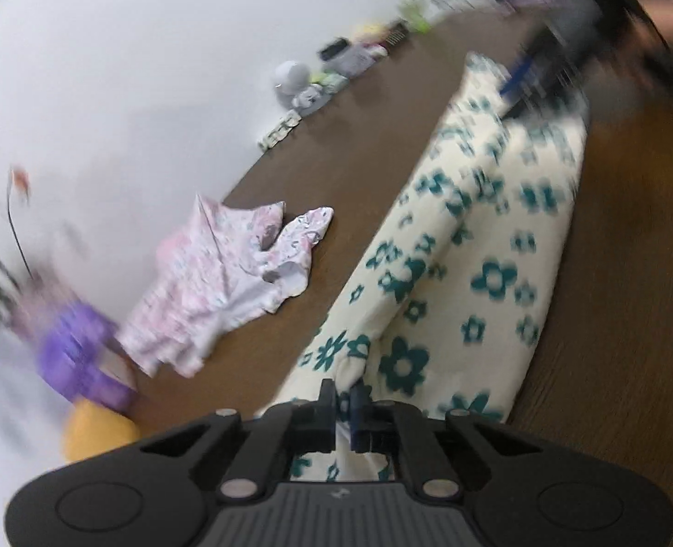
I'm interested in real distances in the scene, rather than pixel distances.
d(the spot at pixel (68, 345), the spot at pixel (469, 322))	49.6 centimetres
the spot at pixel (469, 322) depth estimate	18.0 centimetres
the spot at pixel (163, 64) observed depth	54.6 centimetres
